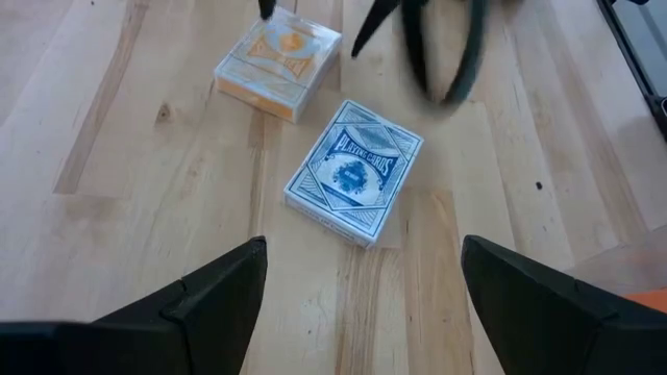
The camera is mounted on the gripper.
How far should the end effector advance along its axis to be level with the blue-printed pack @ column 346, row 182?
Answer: Around 0.112 meters forward.
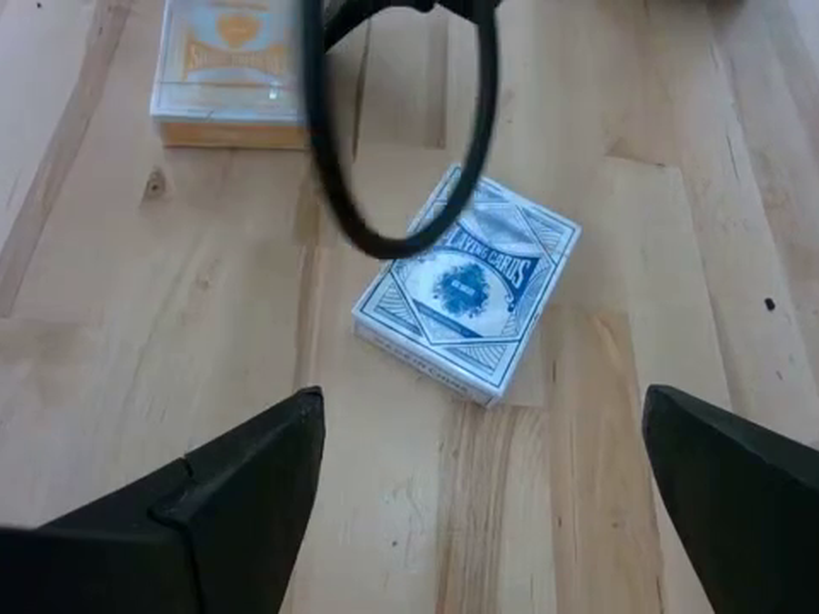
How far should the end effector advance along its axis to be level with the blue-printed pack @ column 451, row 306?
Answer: Around 0.110 meters forward.
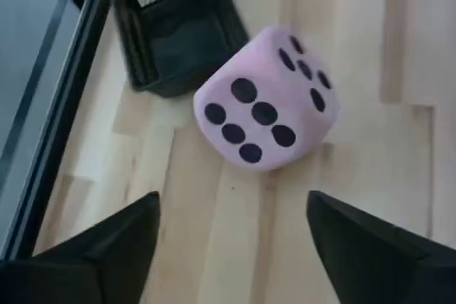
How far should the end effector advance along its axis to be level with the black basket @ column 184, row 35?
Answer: Around 0.238 meters forward.
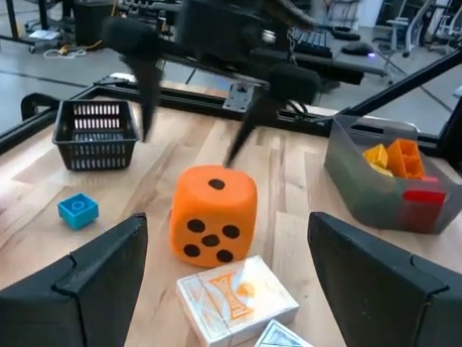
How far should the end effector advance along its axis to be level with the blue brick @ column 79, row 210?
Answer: Around 0.231 meters forward.
